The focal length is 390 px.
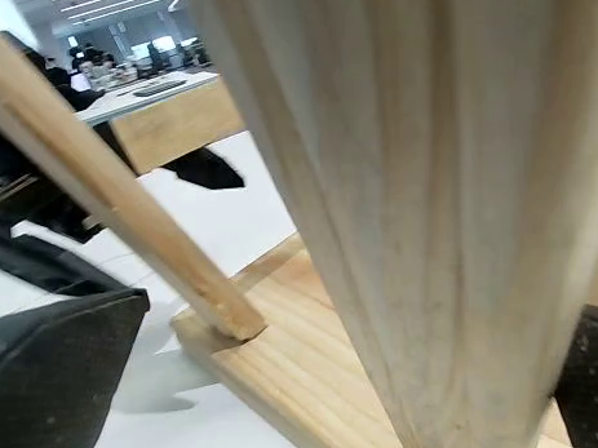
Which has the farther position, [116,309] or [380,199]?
[116,309]

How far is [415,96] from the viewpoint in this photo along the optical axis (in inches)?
1.79

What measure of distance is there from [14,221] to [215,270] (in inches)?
3.82

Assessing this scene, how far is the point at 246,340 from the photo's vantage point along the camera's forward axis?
0.750 ft

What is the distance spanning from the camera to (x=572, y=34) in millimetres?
36

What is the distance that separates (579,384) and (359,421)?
10.3 cm

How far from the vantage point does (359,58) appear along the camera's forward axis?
0.149ft

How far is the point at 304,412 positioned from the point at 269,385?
2.8 centimetres

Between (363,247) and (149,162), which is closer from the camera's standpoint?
(363,247)

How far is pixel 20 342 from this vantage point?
69 mm

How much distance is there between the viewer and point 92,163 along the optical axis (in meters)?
0.18

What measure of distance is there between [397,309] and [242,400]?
0.18 m

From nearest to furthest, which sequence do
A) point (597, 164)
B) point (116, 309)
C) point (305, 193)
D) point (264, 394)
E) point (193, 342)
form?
1. point (597, 164)
2. point (305, 193)
3. point (116, 309)
4. point (264, 394)
5. point (193, 342)

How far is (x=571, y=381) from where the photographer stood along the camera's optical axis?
7.2 centimetres

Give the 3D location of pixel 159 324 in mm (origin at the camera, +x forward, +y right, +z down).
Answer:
(310, -108, 79)

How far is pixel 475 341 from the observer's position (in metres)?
0.06

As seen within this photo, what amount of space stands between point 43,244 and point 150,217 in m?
0.06

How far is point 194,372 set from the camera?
252mm

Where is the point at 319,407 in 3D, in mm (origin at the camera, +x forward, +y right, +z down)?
(167, 9, 82)

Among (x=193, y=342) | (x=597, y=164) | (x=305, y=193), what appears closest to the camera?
(x=597, y=164)

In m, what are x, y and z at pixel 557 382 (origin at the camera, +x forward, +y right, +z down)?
(0.069, 0.051, 0.031)

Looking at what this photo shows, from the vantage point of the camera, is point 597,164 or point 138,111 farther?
point 138,111

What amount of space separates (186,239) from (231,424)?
10.2 centimetres
